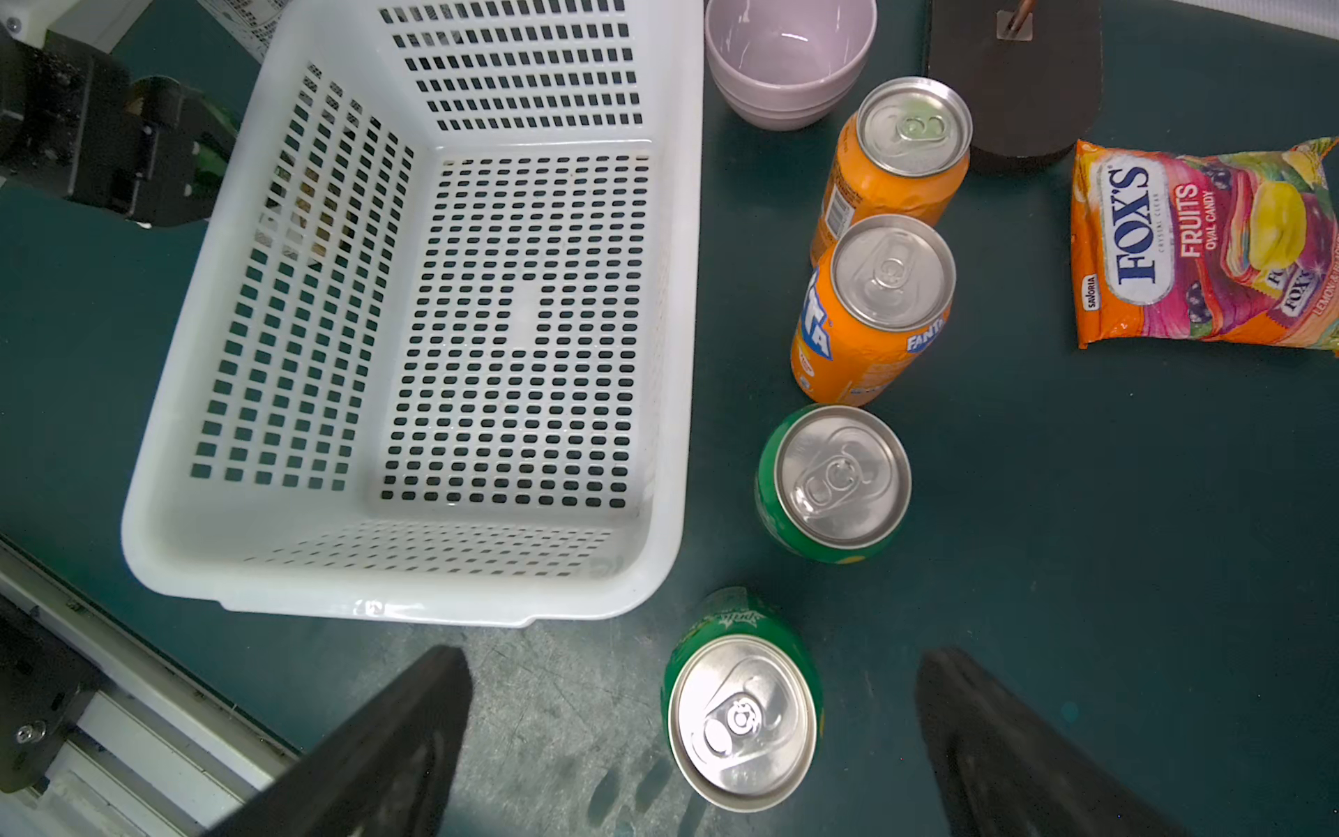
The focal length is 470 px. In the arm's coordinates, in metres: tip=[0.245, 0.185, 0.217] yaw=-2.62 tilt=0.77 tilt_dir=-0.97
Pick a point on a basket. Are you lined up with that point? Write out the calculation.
Basket: pixel (415, 446)
Going straight down, the gripper lands at: (700, 623)
Error right in the picture ≈ -0.206 m
Error up in the picture ≈ 0.095 m
Picture right, in the arm's axes = (cos(yaw), sin(yaw)) = (cos(-2.62), sin(-2.62)) = (-0.867, -0.498)
Picture up, in the arm's axes = (-sin(yaw), cos(yaw)) = (0.498, -0.867)
Move = error right × picture right + error up × picture up = -0.206 × (-0.867, -0.498) + 0.095 × (0.498, -0.867) = (0.226, 0.020) m
Target = tip + move = (0.245, 0.185) + (0.226, 0.020) = (0.471, 0.205) m
Distance to move = √(0.226² + 0.020²) = 0.227 m
Lined up (within 0.02 m)? 0.227 ≥ 0.02, so no
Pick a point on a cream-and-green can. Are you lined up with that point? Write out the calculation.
Cream-and-green can: pixel (741, 695)
Going straight down, the gripper lands at: (700, 623)
Error right in the picture ≈ 0.016 m
Error up in the picture ≈ -0.023 m
Picture right, in the arm's axes = (cos(yaw), sin(yaw)) = (cos(-2.62), sin(-2.62)) = (-0.867, -0.498)
Picture up, in the arm's axes = (-sin(yaw), cos(yaw)) = (0.498, -0.867)
Move = error right × picture right + error up × picture up = 0.016 × (-0.867, -0.498) + (-0.023) × (0.498, -0.867) = (-0.025, 0.012) m
Target = tip + move = (0.245, 0.185) + (-0.025, 0.012) = (0.220, 0.197) m
Distance to move = √((-0.025)² + 0.012²) = 0.028 m
Lined up (within 0.02 m)? 0.028 ≥ 0.02, so no
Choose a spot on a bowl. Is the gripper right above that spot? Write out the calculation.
Bowl: pixel (788, 50)
Going straight down, the gripper lands at: (700, 623)
Error right in the picture ≈ 0.066 m
Error up in the picture ≈ 0.384 m
Picture right, in the arm's axes = (cos(yaw), sin(yaw)) = (cos(-2.62), sin(-2.62)) = (-0.867, -0.498)
Picture up, in the arm's axes = (-sin(yaw), cos(yaw)) = (0.498, -0.867)
Move = error right × picture right + error up × picture up = 0.066 × (-0.867, -0.498) + 0.384 × (0.498, -0.867) = (0.134, -0.366) m
Target = tip + move = (0.245, 0.185) + (0.134, -0.366) = (0.379, -0.181) m
Distance to move = √(0.134² + (-0.366)²) = 0.390 m
Lined up (within 0.02 m)? 0.390 ≥ 0.02, so no
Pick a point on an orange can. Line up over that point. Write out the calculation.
Orange can: pixel (899, 167)
Going straight down, the gripper lands at: (700, 623)
Error right in the picture ≈ 0.100 m
Error up in the picture ≈ 0.200 m
Picture right, in the arm's axes = (cos(yaw), sin(yaw)) = (cos(-2.62), sin(-2.62)) = (-0.867, -0.498)
Picture up, in the arm's axes = (-sin(yaw), cos(yaw)) = (0.498, -0.867)
Move = error right × picture right + error up × picture up = 0.100 × (-0.867, -0.498) + 0.200 × (0.498, -0.867) = (0.013, -0.223) m
Target = tip + move = (0.245, 0.185) + (0.013, -0.223) = (0.258, -0.038) m
Distance to move = √(0.013² + (-0.223)²) = 0.223 m
Lined up before the move (within 0.02 m)? 0.223 ≥ 0.02, so no
